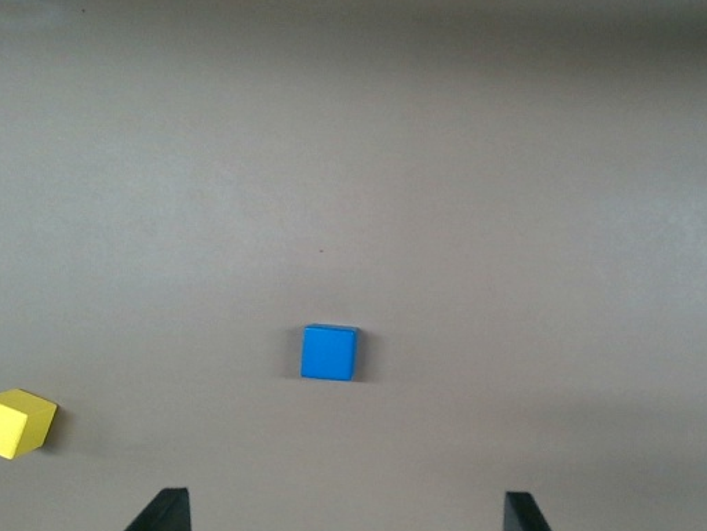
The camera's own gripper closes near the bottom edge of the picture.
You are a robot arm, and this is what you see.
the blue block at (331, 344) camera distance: 0.52 metres
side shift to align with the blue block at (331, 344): Left by 0.04 metres
